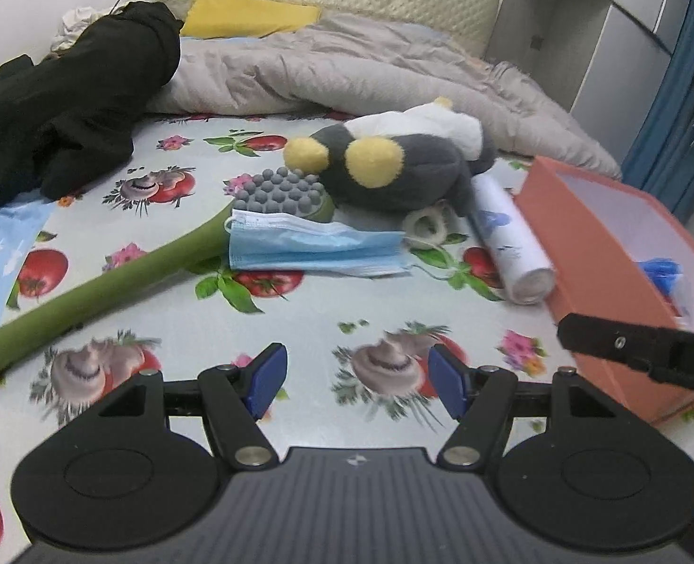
**What's the distance from my viewpoint to the spot at pixel <644, 250> in centimeters? Just the number.**
46.8

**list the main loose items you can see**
face mask, plush toy, white cylinder, green-handled tool with grey nubs, salmon box, black cloth, grey quilt, yellow pillow

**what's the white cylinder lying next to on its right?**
It's lying next to the salmon-coloured box.

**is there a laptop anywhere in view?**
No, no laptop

